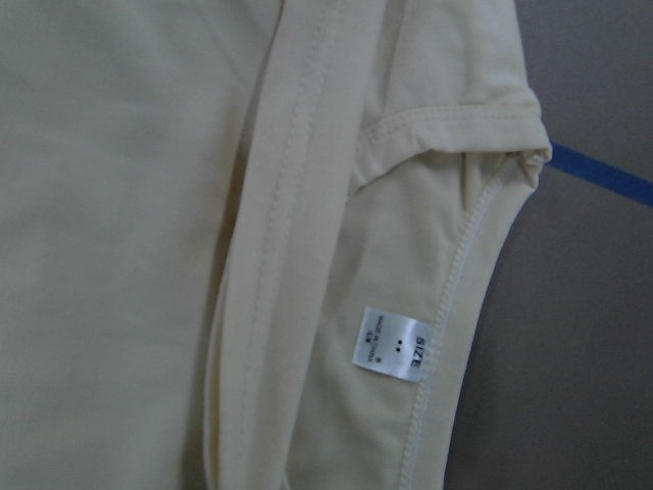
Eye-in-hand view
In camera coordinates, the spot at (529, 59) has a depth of 19 centimetres.
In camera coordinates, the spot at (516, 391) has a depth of 17 centimetres.
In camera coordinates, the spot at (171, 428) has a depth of 14 centimetres.
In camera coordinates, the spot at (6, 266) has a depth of 14 centimetres.
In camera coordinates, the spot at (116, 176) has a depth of 15 centimetres.
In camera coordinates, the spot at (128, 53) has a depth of 15 centimetres.
